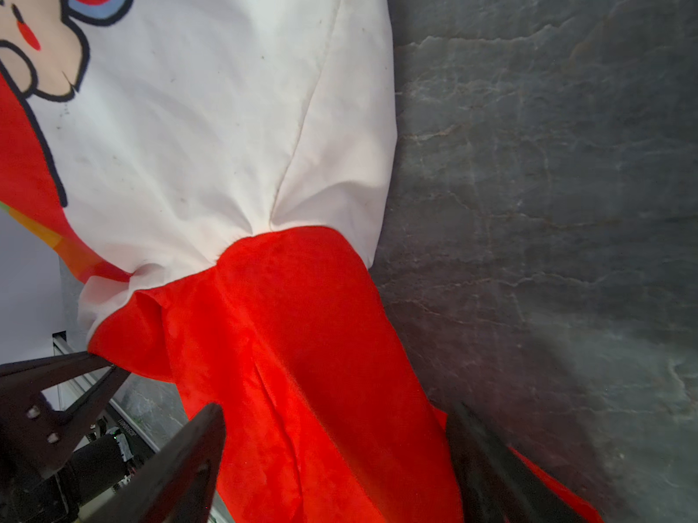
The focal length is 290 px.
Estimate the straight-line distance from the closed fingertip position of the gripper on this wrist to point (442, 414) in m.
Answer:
0.080

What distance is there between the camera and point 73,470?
347 mm

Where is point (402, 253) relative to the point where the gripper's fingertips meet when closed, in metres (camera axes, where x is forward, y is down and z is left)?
(0.070, -0.052, -0.035)

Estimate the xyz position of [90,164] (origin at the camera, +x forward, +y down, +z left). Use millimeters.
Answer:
(149, -49, 139)

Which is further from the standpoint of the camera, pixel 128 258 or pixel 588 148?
pixel 128 258

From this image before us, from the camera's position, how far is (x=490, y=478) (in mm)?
73

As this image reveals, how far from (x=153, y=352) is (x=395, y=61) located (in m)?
0.244

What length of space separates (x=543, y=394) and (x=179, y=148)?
0.206 meters

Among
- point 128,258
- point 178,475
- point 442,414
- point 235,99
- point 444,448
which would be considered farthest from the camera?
point 128,258

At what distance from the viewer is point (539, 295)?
5.37 inches

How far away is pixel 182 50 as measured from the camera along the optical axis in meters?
0.123

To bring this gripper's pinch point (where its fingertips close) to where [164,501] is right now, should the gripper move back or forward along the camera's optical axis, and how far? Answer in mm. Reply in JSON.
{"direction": "back", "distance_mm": 32}

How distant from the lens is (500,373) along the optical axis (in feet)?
0.490

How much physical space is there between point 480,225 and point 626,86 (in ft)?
0.224

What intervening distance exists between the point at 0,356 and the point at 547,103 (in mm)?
834

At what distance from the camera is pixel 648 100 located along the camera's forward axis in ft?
0.363

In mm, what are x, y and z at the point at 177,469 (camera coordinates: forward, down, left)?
(68, 46, 40)

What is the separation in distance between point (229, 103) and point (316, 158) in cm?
4.7

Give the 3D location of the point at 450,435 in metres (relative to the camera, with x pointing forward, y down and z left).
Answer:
(0.096, 0.051, -0.032)

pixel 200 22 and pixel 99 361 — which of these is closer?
pixel 200 22

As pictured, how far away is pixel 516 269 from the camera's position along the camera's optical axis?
140 mm

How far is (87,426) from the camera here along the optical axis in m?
0.205

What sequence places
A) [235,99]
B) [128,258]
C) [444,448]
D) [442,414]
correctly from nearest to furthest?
[444,448] < [235,99] < [442,414] < [128,258]

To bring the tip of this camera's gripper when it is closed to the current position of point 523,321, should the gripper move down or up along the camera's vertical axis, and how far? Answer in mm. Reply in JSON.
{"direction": "up", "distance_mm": 21}

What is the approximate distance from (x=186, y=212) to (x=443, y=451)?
0.156 meters

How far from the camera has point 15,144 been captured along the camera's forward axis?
0.151 metres
